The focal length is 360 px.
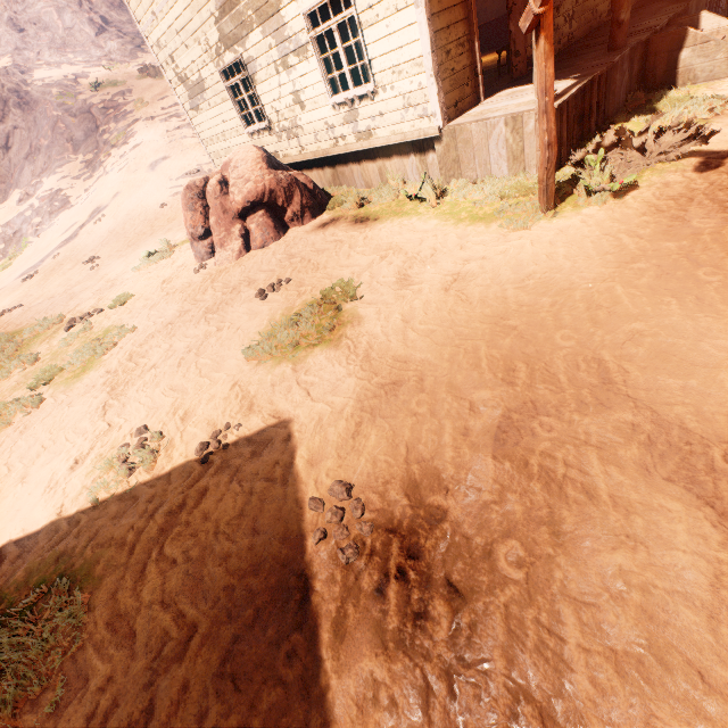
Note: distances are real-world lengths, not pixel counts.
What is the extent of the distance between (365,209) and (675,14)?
23.7 feet

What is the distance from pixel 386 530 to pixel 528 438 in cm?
121

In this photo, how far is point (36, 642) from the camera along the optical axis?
2.57 m

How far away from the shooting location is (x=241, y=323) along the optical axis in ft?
18.4

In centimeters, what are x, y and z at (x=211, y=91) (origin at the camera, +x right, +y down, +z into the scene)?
(-441, -786, 1050)

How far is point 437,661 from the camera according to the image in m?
1.87

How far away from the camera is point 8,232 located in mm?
23125

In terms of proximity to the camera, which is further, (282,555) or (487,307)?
(487,307)

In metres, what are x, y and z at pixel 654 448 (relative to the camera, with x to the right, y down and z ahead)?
(1.84, 0.54, 2.30)

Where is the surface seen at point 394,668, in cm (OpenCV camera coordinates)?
(16, 159, 190)

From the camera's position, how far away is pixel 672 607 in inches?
68.1

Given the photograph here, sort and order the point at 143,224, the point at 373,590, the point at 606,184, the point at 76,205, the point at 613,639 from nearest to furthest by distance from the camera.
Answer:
the point at 613,639 → the point at 373,590 → the point at 606,184 → the point at 143,224 → the point at 76,205

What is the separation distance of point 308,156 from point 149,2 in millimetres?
6243

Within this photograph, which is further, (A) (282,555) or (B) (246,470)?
(B) (246,470)

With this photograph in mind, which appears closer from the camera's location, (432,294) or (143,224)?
(432,294)

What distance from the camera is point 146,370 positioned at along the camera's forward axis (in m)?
5.48

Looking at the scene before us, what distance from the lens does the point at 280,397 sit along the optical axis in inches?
153

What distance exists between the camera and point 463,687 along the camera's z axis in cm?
176

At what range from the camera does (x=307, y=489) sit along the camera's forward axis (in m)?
2.92

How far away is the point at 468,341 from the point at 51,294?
14.0 m

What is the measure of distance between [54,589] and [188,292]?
18.8 ft

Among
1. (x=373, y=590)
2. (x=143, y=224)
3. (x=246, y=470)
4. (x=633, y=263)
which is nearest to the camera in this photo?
(x=373, y=590)

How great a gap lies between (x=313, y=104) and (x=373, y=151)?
1.79m
